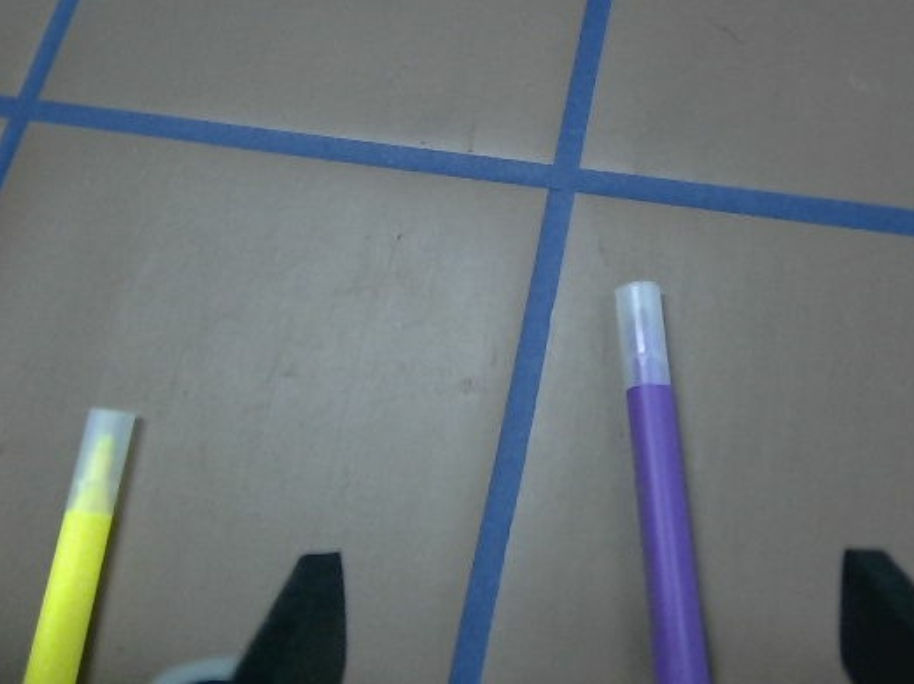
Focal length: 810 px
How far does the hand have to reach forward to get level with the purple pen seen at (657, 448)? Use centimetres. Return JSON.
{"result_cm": 9.8}
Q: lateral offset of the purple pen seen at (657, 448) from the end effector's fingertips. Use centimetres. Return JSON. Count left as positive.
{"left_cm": -2.7}
